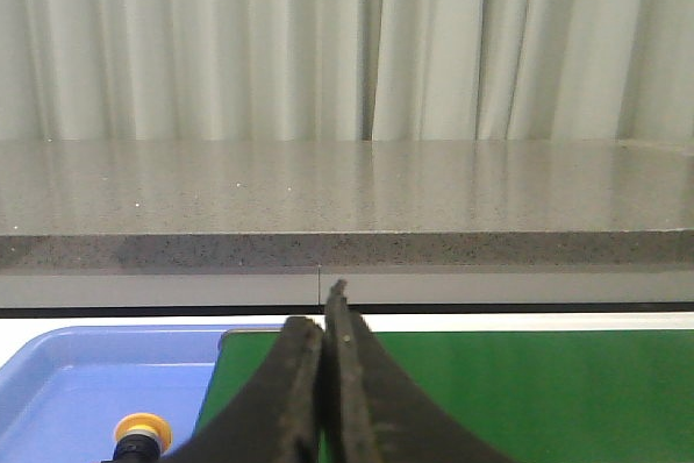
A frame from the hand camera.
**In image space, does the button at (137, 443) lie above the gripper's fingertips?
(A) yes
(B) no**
(B)

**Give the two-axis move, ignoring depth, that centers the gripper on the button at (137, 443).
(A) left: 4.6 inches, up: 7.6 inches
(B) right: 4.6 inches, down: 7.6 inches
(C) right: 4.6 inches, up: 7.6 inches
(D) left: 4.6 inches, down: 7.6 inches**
(D)

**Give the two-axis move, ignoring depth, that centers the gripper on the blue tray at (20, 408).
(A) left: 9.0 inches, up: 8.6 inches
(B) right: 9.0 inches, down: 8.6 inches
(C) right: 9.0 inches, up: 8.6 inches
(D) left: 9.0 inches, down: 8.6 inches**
(D)

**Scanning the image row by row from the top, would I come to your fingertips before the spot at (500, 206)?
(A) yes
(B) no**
(B)

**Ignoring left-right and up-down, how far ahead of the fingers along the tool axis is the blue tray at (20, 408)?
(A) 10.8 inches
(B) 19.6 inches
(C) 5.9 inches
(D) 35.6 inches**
(A)

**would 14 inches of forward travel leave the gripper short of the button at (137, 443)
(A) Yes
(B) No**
(B)

